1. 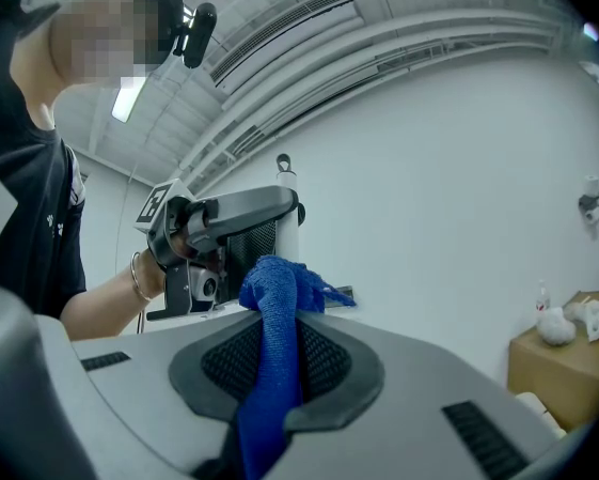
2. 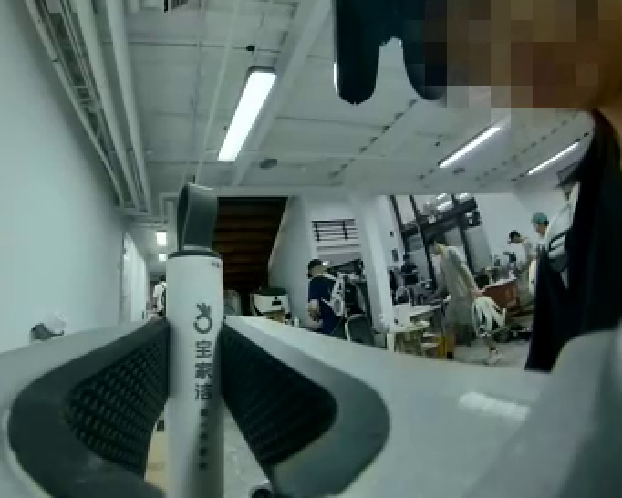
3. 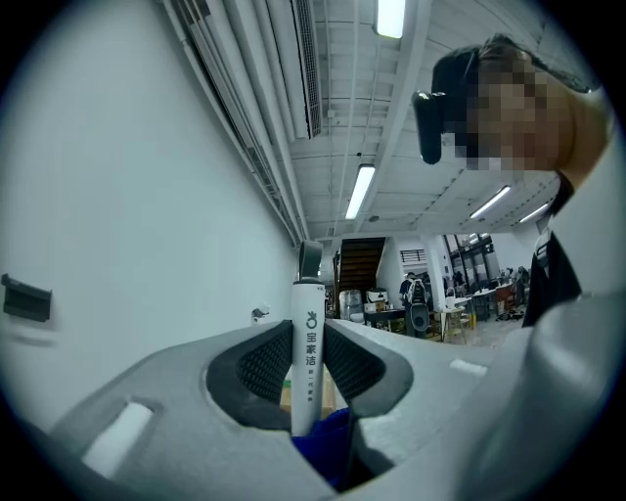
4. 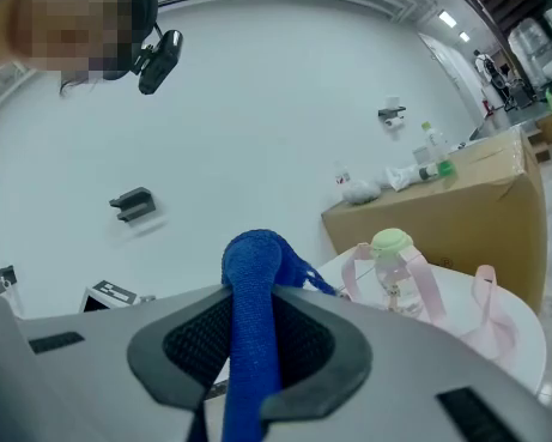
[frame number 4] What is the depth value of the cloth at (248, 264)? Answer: approx. 10.3 cm
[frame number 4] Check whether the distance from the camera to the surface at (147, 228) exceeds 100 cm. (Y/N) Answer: N
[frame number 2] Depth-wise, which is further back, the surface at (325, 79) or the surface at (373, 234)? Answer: the surface at (373, 234)
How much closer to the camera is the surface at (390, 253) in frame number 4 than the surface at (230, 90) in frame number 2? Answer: 173.7 cm
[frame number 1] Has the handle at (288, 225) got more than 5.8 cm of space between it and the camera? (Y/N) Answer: Y
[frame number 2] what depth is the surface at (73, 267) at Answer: approx. 167.6 cm
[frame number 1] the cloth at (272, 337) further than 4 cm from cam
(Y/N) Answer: Y
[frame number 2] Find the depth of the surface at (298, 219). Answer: approx. 436.5 cm
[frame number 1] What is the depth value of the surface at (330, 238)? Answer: approx. 97.6 cm
